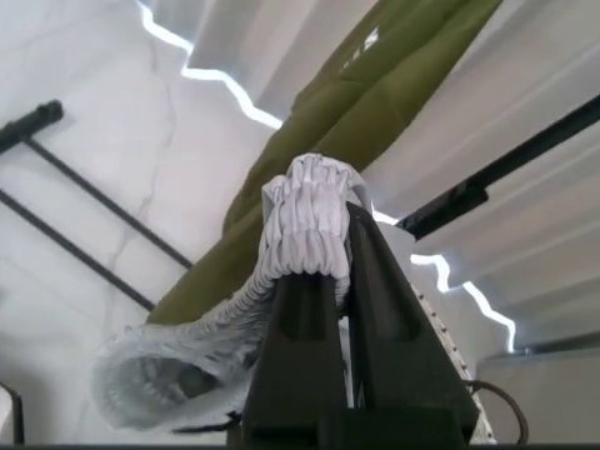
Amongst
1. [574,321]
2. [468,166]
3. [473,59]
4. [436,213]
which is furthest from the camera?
[574,321]

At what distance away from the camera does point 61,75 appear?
3.576 ft

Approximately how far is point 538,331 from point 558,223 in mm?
548

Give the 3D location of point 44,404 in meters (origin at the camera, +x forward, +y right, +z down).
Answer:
(0.762, -0.491, 0.345)

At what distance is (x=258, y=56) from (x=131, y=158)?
517mm

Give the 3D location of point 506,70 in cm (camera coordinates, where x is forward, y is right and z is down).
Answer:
(98.8, 51.0, -38.1)

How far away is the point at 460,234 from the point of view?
1410mm

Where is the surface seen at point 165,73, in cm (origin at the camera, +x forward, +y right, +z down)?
(128.3, -43.0, -48.6)

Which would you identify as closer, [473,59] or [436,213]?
[436,213]

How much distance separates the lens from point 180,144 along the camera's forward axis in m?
1.197

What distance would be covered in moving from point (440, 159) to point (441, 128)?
0.355ft

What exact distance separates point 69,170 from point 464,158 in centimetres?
107.9

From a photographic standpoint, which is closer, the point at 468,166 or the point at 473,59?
the point at 473,59

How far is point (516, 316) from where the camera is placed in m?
1.588

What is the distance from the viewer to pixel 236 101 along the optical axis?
4.561 feet

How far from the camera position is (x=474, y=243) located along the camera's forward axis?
55.67 inches

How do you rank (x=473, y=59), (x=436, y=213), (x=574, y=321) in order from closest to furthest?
(x=436, y=213)
(x=473, y=59)
(x=574, y=321)

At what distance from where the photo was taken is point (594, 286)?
134.0 centimetres

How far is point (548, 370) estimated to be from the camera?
126.8cm

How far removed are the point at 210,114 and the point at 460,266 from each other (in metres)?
1.056

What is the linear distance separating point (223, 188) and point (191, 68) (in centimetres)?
45.5

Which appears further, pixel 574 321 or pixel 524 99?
pixel 574 321

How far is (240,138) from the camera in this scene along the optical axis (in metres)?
1.330
